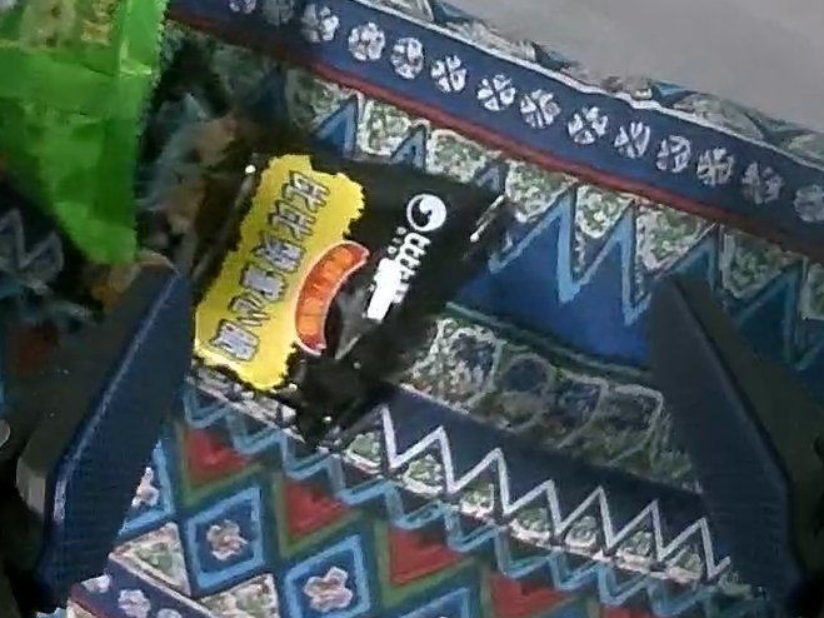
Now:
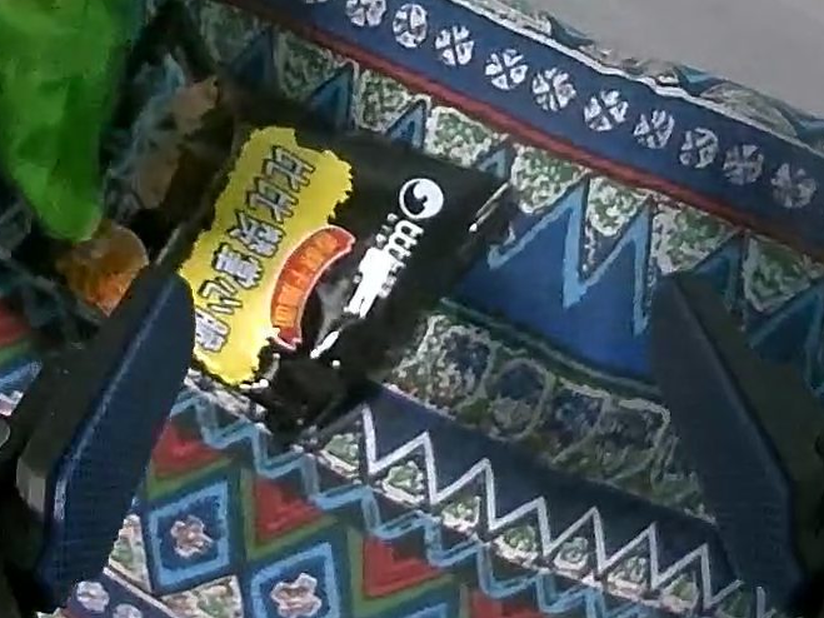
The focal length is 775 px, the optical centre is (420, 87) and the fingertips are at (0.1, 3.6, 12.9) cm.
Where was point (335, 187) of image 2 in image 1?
[349, 205]
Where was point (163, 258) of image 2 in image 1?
[194, 278]
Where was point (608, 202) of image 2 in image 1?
[594, 207]
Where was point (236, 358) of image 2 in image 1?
[266, 366]
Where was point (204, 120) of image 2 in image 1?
[226, 152]
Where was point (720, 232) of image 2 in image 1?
[698, 228]
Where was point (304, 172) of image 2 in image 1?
[320, 194]
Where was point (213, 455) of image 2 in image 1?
[244, 461]
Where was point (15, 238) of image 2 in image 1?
[49, 270]
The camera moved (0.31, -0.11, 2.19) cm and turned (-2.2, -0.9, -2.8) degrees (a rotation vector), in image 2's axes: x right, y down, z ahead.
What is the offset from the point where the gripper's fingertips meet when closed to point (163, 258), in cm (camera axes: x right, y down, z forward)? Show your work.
Same point in image 1: (194, 278)
Lens distortion: large, but it has little effect on this depth
With the camera's turn undone = (194, 278) rotated by (2.2, 0.9, 2.8) degrees = (201, 235)
Disparity in x = 201 - 163 = 38 px
Pixels from centre = 201 - 420 = -219 px
Depth = (focal length * move right - pixels from centre * move ahead) / disparity = (775 * 0.31 - (-219) * 2.19) / 38 = (240.25 - (-479.61)) / 38 = 719.86 / 38 = 18.9 cm
Right of the camera: about -6.6 cm
Down from the camera: about 4.4 cm
Offset = (right, down, depth) - fingertips = (-6.6, 4.4, 18.9) - (0.1, 3.6, 12.9) = (-6.7, 0.8, 6.0) cm
Between the fingers? no
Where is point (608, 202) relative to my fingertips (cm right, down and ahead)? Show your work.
Same point in image 1: (594, 207)
Lens distortion: small
With the camera's turn undone = (594, 207) rotated by (2.2, 0.9, 2.8) degrees = (601, 186)
Disparity in y = 186 - 202 = -16 px
Pixels from centre = 186 - 87 = 99 px
Depth = (focal length * move down - pixels from centre * move ahead) / disparity = (775 * (-0.11) - 99 * 2.19) / (-16) = (-85.25 - 216.81) / (-16) = -302.06 / (-16) = 18.9 cm
Right of the camera = (x - centre x) * depth / focal length = (608 - 420) * 18.9 / 775 = 4.6 cm
Down from the camera = (y - centre y) * depth / focal length = (202 - 87) * 18.9 / 775 = 2.8 cm
Offset = (right, down, depth) - fingertips = (4.6, 2.8, 18.9) - (0.1, 3.6, 12.9) = (4.5, -0.8, 6.0) cm
Between the fingers? no
